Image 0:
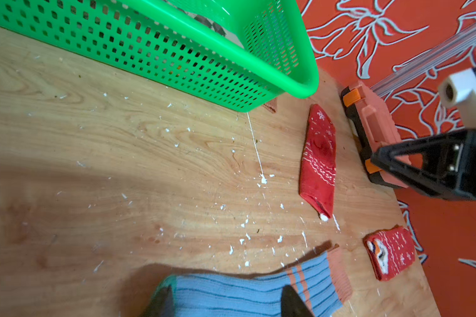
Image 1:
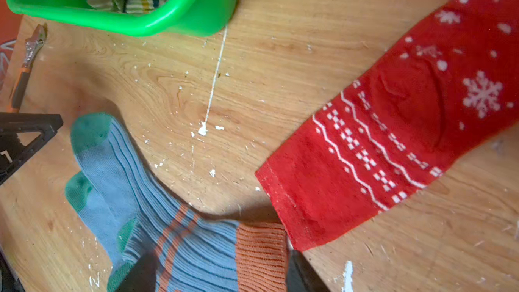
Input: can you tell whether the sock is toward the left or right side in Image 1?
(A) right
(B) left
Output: A
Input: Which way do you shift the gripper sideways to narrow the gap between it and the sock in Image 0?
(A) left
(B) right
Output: B
